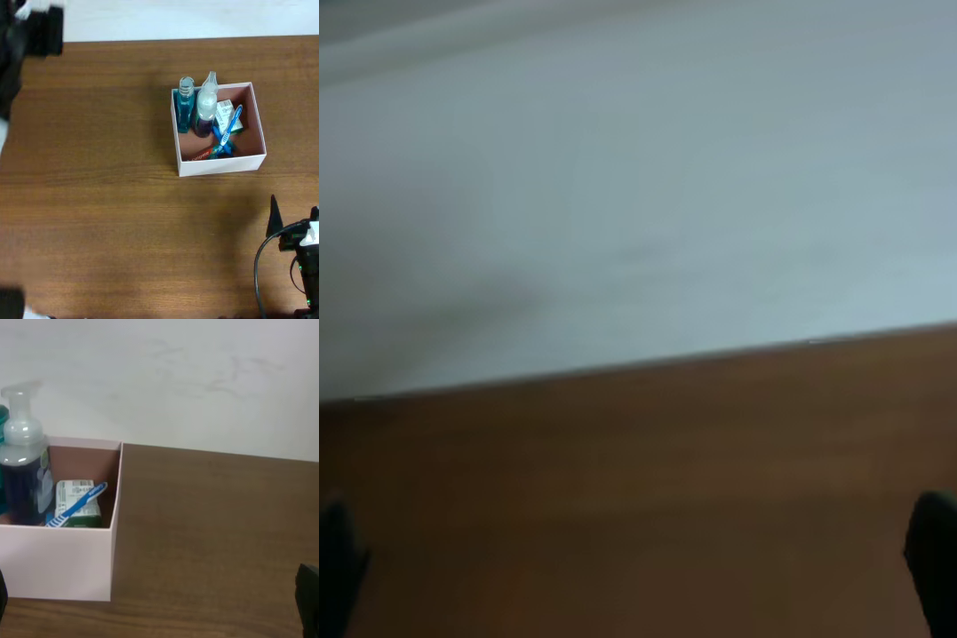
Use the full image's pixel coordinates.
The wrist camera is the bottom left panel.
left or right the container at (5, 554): left
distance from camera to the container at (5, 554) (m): 0.245
